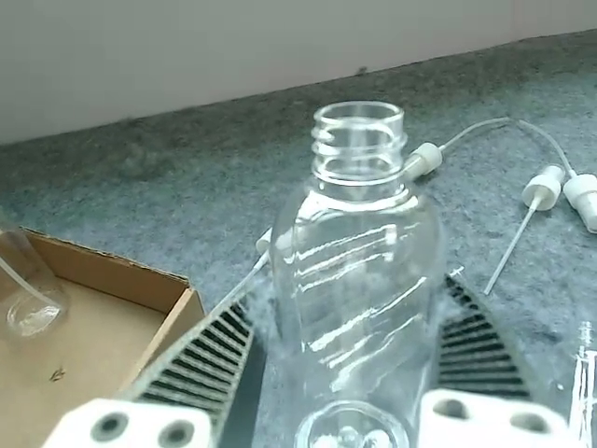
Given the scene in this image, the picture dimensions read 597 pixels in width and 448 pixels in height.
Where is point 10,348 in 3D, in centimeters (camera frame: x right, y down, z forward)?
(-17.4, 7.6, 25.6)

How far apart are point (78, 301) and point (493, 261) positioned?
0.277 metres

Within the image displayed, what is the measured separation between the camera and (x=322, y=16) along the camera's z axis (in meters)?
0.433

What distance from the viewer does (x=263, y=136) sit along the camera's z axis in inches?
16.03

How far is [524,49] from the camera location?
0.505 meters

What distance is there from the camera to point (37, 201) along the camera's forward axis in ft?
1.171

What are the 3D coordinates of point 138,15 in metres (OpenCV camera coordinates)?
(-0.145, -0.189, 0.385)

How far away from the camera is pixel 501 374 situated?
8.7 cm

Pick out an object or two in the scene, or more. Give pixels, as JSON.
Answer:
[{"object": "uncapped bottle", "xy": [359, 225]}]

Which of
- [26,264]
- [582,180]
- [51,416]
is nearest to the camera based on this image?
[51,416]

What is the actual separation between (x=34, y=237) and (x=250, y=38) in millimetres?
278

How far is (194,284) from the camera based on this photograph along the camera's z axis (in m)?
0.285

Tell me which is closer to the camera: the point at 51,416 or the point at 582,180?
the point at 51,416

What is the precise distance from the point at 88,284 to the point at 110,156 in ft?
0.525

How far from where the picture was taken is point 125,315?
267mm

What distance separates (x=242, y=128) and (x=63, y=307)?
23.0cm

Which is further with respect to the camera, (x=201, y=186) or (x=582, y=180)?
(x=201, y=186)

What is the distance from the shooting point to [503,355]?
0.299 ft
